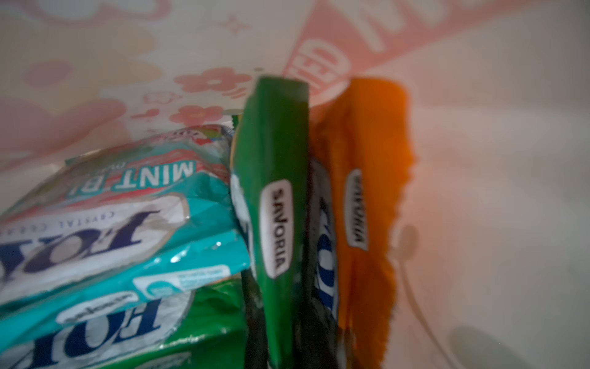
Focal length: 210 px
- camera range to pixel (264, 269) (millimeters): 67
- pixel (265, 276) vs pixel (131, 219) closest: pixel (265, 276)
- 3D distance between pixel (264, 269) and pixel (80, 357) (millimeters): 102
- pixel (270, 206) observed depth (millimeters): 65
